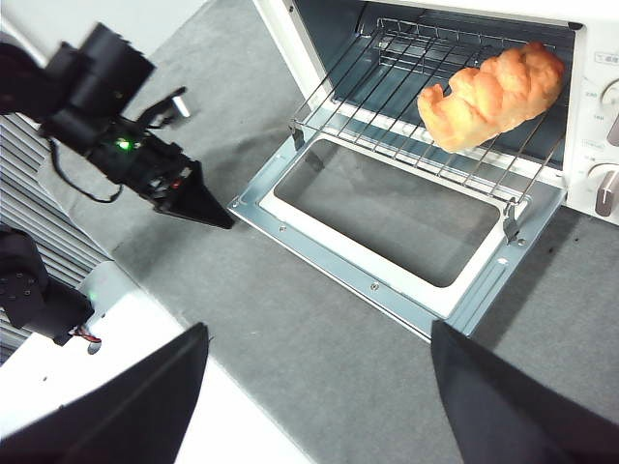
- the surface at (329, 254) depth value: 435 millimeters
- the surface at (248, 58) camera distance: 701 millimeters
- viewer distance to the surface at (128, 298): 528 millimeters
